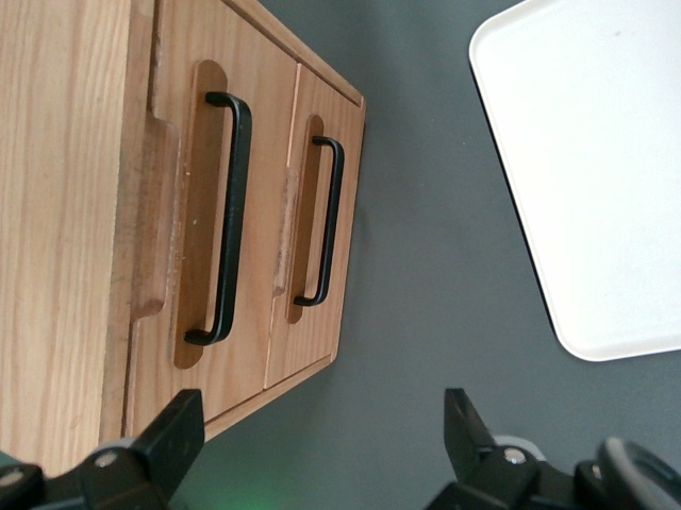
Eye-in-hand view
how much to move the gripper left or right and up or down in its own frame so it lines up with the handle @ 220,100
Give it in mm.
72 mm left, 139 mm up.
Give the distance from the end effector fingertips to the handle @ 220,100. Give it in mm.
202 mm.
